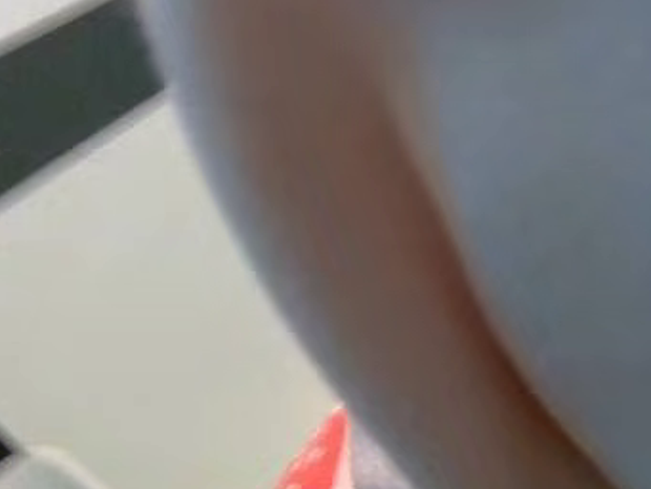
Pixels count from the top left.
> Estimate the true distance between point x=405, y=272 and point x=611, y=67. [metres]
Roughly 0.027 metres in a straight line.
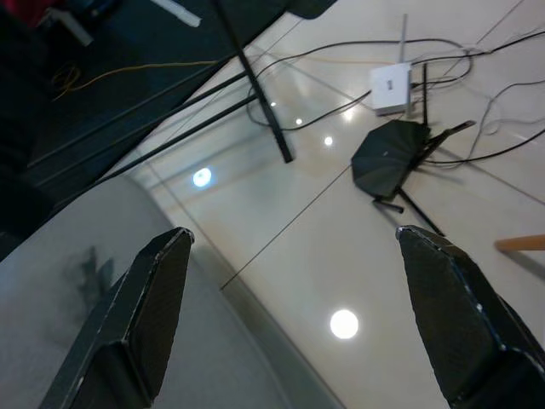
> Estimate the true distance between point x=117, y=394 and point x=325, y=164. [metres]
Roughly 0.919 metres in a straight line.
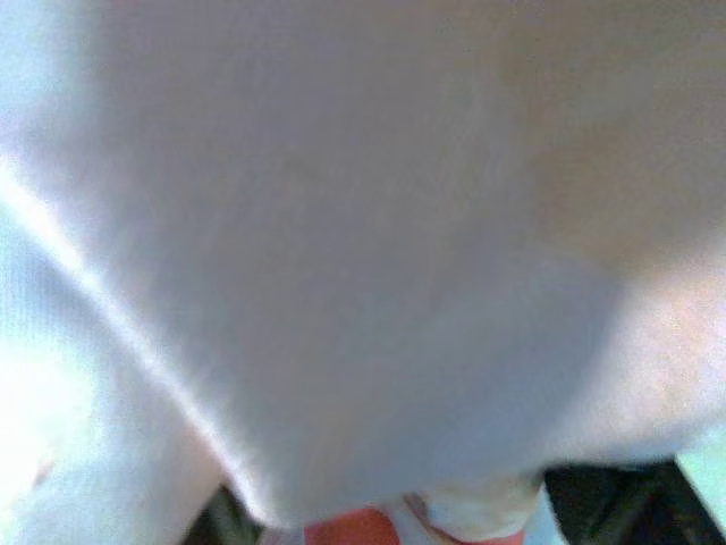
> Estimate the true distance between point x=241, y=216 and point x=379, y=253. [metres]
Roughly 0.022 metres in a straight line.
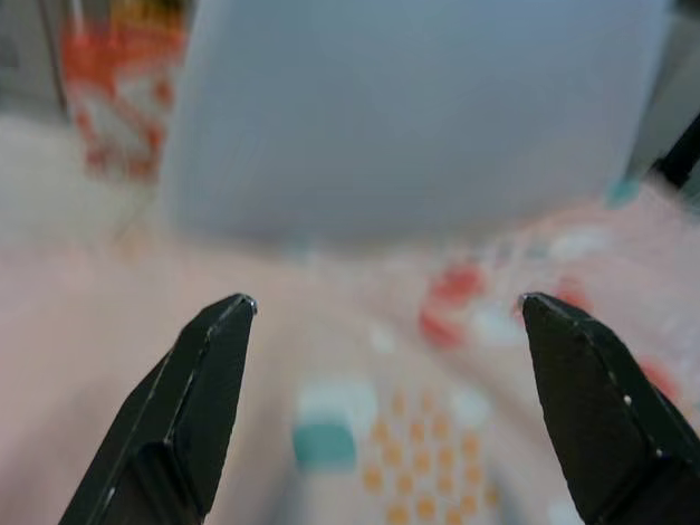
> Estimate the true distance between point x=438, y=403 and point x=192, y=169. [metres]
Roughly 0.184 metres in a straight line.
